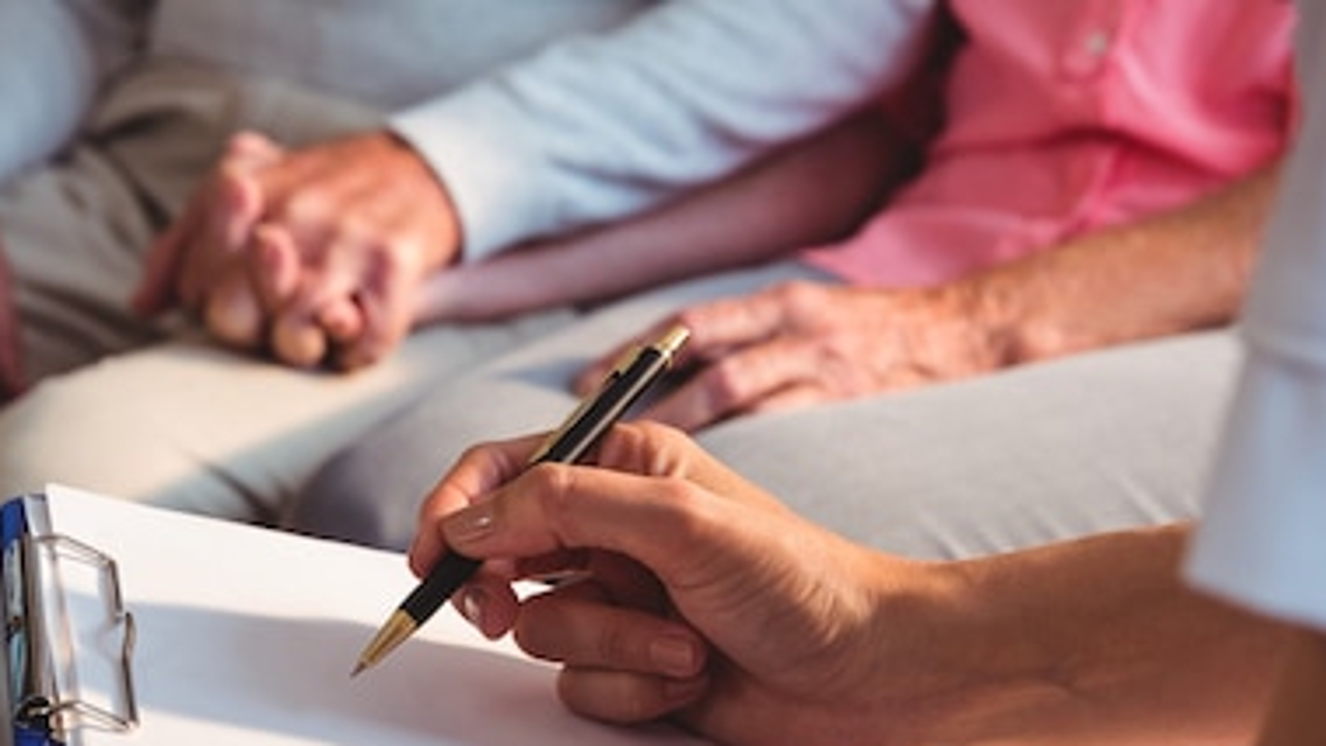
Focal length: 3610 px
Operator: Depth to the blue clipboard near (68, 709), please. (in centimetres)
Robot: 77.2 centimetres
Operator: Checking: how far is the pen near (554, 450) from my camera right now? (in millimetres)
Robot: 859 millimetres
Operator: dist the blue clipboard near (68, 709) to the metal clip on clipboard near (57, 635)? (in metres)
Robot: 0.041 metres
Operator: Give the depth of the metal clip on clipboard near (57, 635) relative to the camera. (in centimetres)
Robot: 80.9 centimetres
